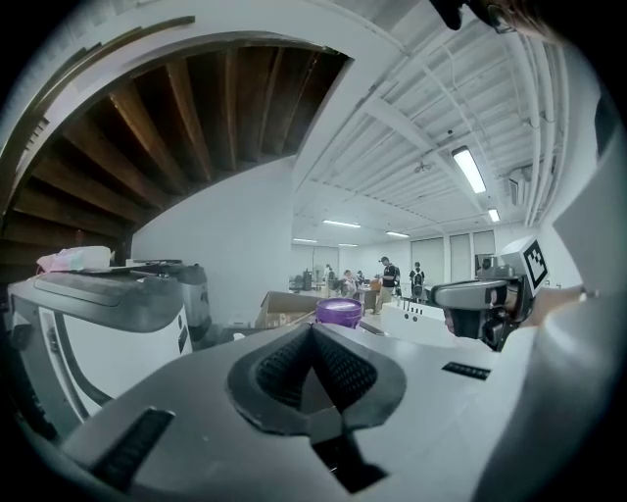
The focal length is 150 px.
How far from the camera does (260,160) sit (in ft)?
4.664

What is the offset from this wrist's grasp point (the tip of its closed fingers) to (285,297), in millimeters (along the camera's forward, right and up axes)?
(967, -179, -282)

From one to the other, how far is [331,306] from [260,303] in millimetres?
1170

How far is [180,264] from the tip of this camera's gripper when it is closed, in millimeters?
1318

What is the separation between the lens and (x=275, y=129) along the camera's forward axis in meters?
1.124

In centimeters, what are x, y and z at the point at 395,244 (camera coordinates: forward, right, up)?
(493.4, 317.0, 30.5)

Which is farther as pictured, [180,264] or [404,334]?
[404,334]

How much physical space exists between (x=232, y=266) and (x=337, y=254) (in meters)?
4.118

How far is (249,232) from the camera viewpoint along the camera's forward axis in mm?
1424

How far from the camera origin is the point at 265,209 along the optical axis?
150.8 cm

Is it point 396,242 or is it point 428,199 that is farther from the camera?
point 396,242

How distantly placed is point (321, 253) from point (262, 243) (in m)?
3.490

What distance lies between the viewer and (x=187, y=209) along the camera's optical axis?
1165 mm

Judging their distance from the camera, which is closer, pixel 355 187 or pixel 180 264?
pixel 180 264

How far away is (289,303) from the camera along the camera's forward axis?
108.7 cm

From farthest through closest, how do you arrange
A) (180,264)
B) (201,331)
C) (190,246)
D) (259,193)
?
1. (259,193)
2. (190,246)
3. (180,264)
4. (201,331)

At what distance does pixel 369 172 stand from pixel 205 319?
2.715m

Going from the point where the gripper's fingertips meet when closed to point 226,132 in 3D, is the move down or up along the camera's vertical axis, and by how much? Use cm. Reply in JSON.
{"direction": "up", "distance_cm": 92.9}

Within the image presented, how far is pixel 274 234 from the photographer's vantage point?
5.084 ft

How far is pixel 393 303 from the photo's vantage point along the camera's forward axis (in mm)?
2933

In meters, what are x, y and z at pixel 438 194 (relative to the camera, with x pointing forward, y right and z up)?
(2.264, 2.580, 1.160)

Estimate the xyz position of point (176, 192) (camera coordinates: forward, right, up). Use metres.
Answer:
(1.060, -1.235, 0.568)

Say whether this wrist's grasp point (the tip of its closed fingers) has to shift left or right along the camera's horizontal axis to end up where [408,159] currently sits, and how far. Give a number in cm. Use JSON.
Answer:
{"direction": "right", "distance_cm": 135.0}

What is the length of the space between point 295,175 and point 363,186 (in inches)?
54.27

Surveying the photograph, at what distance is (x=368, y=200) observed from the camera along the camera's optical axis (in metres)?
2.921

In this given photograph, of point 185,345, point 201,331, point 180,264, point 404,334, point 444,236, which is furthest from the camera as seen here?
point 444,236

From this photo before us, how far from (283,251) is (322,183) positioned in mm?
1571
